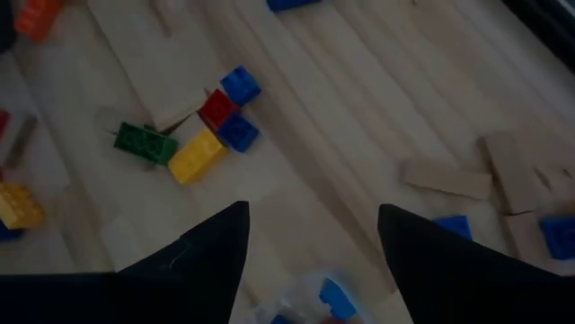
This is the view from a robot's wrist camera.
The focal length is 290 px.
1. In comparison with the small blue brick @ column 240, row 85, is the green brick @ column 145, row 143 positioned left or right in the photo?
Left
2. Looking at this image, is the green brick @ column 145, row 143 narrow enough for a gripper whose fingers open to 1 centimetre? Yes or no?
No
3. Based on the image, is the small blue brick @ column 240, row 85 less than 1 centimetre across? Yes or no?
No
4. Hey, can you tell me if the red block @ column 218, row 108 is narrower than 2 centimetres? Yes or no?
No
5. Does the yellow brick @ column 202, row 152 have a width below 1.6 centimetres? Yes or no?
No
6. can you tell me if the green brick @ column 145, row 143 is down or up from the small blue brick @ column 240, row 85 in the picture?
Down
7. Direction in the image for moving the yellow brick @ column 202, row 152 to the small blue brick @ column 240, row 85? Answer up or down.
Up
